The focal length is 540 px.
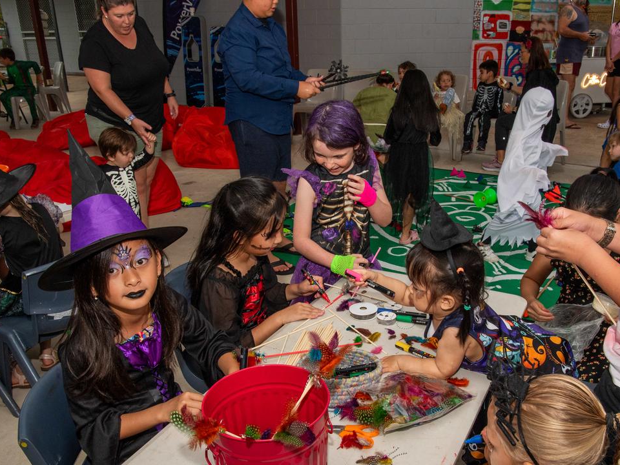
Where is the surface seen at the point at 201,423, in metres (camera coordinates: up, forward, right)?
(-0.39, 1.13, -0.22)

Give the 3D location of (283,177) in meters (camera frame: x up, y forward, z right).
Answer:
(0.40, 4.00, -0.19)

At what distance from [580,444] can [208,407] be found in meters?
0.86

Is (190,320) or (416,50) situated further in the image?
(416,50)

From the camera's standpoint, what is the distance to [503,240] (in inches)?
179

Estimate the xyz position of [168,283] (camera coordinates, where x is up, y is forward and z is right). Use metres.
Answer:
(-0.21, 2.29, -0.58)

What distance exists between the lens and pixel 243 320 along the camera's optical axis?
2320 mm

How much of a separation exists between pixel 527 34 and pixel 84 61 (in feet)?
24.7

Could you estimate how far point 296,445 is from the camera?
3.53ft

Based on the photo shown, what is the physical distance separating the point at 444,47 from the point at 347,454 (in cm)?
856

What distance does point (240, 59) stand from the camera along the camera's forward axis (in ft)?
11.4

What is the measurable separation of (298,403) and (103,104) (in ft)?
11.1

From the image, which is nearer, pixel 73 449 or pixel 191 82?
pixel 73 449

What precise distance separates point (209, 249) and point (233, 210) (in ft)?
0.63

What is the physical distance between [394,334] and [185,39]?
29.9 feet

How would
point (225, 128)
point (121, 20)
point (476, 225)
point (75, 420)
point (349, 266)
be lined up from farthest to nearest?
1. point (225, 128)
2. point (476, 225)
3. point (121, 20)
4. point (349, 266)
5. point (75, 420)

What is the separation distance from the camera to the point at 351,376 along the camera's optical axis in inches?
63.3

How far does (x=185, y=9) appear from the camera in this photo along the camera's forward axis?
954 centimetres

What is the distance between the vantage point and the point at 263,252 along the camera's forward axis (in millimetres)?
2223

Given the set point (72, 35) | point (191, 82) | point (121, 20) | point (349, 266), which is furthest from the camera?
point (72, 35)

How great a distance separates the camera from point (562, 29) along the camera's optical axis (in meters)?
8.38

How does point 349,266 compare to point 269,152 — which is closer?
point 349,266

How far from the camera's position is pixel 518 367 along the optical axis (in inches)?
63.5
